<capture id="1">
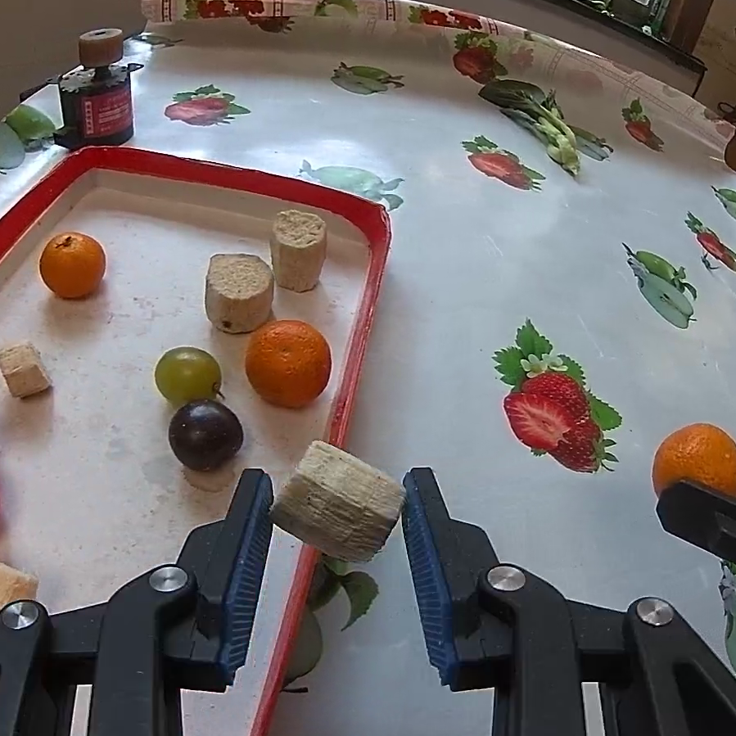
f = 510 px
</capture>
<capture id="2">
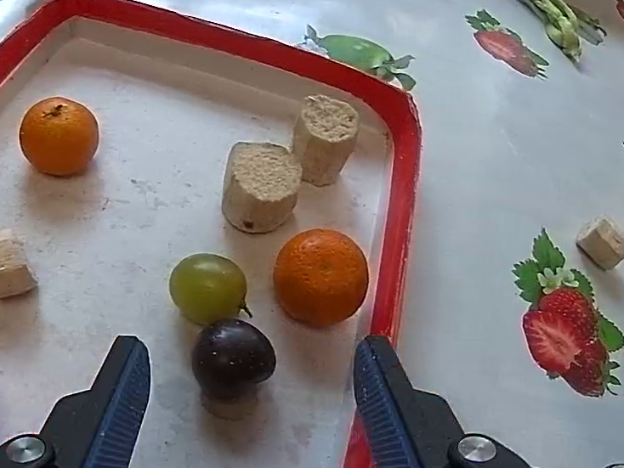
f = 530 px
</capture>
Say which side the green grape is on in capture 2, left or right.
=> left
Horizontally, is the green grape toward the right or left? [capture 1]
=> left
